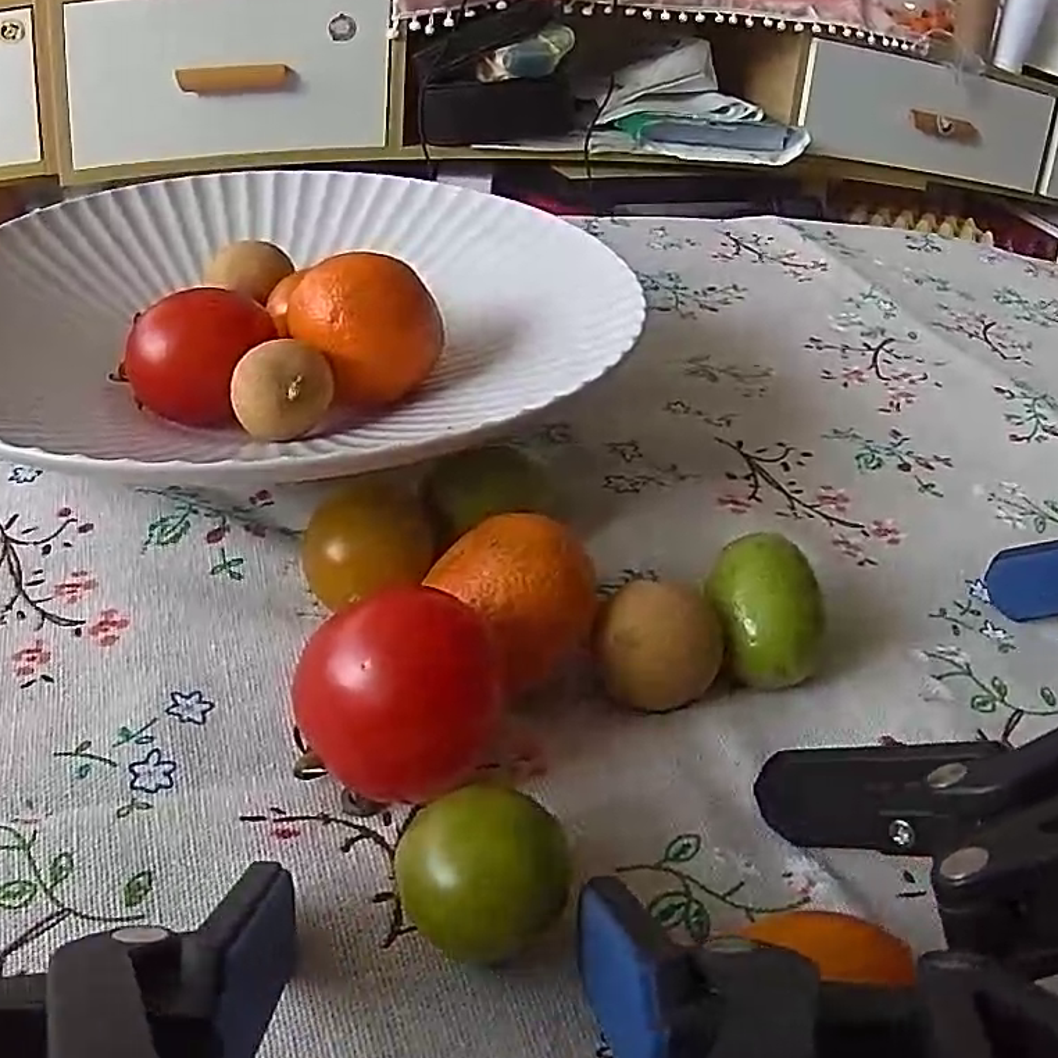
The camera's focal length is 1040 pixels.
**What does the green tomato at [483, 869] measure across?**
2.6 cm

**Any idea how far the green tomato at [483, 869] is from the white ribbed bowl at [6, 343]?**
21.1 cm

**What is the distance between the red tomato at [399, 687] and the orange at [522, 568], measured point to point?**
3.9 cm

